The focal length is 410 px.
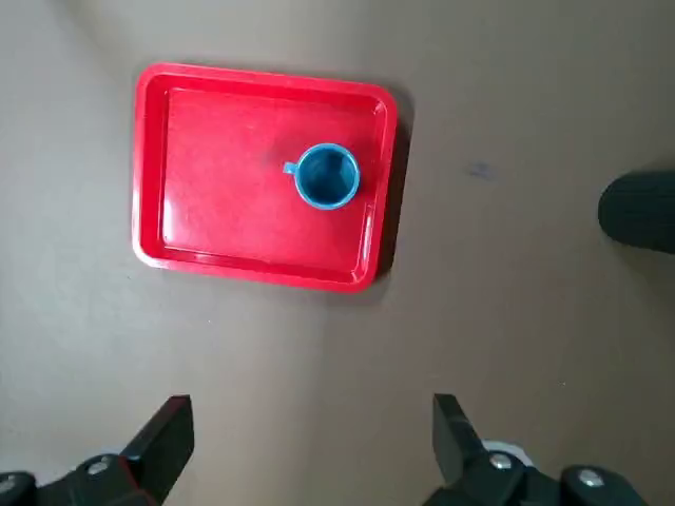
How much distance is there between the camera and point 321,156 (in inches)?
20.00

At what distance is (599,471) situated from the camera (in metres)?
0.090

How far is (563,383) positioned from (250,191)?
1.692 ft

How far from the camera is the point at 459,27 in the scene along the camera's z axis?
50.6 cm

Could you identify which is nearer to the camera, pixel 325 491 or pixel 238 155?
pixel 238 155

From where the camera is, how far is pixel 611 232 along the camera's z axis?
0.520m

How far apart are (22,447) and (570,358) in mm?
849

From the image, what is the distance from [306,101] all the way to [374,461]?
0.527 m

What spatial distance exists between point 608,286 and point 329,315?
15.01 inches

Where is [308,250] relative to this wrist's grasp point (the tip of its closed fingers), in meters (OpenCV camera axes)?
(-0.034, -0.061, 0.411)

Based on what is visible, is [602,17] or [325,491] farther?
[325,491]

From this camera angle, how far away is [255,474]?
2.069ft

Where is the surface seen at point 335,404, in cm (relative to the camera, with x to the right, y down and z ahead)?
(-0.5, 22.1, 60.3)

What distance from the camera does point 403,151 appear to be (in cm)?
53.7

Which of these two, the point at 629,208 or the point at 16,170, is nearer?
the point at 629,208

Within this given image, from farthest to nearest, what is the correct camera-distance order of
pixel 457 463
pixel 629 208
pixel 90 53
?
pixel 90 53
pixel 629 208
pixel 457 463

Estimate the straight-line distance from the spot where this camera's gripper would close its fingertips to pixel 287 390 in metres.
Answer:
0.477

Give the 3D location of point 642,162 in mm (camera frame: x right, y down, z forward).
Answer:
(389, -118, 518)

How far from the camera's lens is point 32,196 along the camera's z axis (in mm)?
580

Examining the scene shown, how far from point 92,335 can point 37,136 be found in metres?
0.295

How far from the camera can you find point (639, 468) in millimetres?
588

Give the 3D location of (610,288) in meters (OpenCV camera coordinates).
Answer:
(0.367, 0.045, 0.548)

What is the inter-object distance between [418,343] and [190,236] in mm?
355

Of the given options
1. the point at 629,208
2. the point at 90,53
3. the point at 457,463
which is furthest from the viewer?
the point at 90,53

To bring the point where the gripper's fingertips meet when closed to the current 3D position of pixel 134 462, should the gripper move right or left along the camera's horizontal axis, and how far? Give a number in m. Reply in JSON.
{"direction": "left", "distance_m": 0.045}

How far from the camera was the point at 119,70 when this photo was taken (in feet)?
1.777

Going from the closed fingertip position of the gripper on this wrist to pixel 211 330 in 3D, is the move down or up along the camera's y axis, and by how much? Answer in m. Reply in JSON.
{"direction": "down", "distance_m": 0.056}
